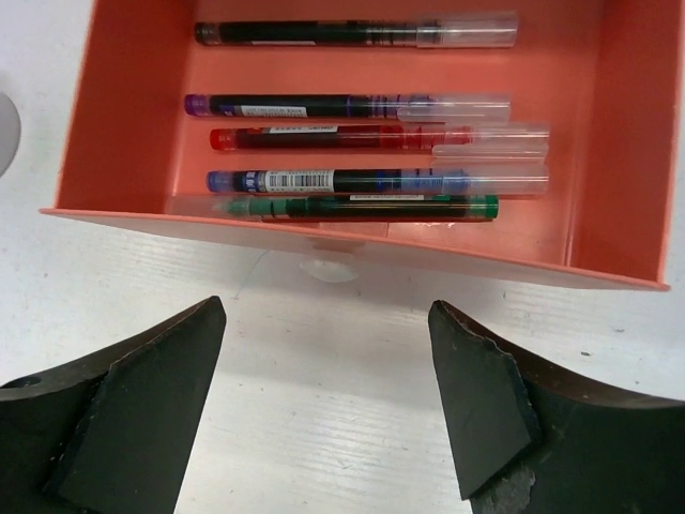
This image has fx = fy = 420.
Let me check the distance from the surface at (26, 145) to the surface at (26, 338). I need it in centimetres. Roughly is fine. It comes to 14 cm.
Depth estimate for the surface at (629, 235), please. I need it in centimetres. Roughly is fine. 12 cm.
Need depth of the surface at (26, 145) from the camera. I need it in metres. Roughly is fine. I'd say 0.30 m.
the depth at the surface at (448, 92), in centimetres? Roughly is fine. About 17 cm from the camera.
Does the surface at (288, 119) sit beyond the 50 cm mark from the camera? no
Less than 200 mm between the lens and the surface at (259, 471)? no
